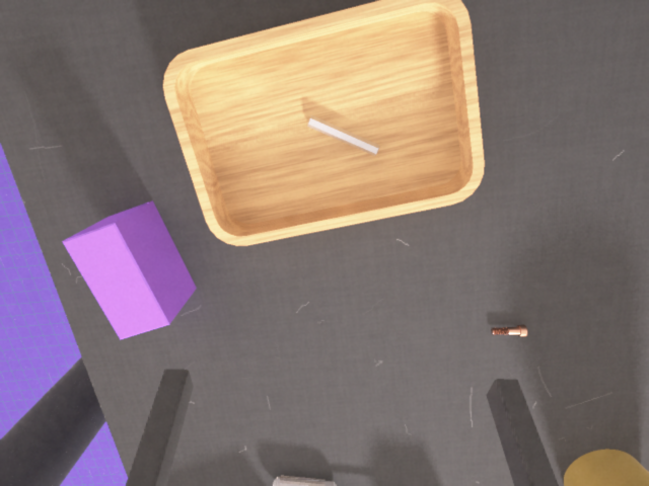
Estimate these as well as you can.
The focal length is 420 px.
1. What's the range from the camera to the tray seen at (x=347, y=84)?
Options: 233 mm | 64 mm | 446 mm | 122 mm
233 mm
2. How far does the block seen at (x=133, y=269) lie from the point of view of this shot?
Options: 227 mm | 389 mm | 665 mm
227 mm
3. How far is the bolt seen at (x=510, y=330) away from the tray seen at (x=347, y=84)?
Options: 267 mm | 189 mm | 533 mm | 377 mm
189 mm
